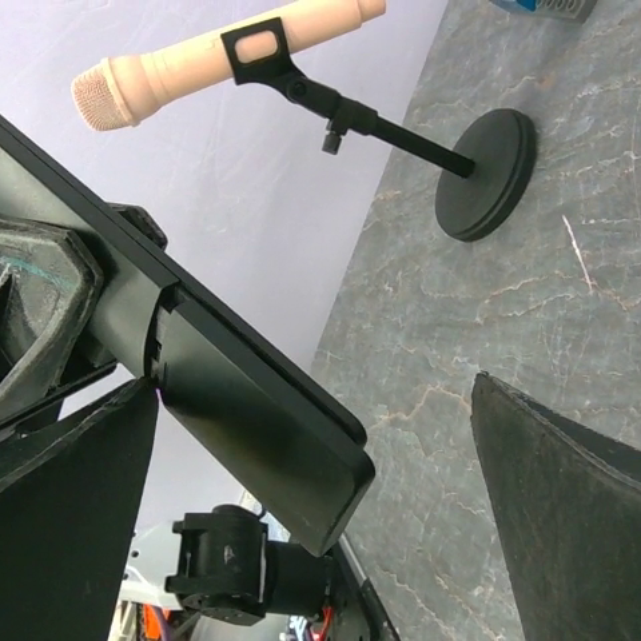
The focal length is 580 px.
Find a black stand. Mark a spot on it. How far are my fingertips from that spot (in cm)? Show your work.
Where the fingertips would meet: pixel (312, 388), depth ≈ 14.9 cm
Black stand: pixel (488, 166), depth ≈ 46.9 cm
Ahead = object depth − fingertip depth = 46.9 − 14.9 = 32.0 cm
Right of the fingertips ≈ 14.0 cm
Down from the fingertips ≈ -14.4 cm
Straight-line distance = √(ahead² + right² + down²) = √(32.0² + 14.0² + (-14.4)²) = 37.8 cm
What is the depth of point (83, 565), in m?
0.103
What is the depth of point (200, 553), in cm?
47.9
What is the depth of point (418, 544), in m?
0.446
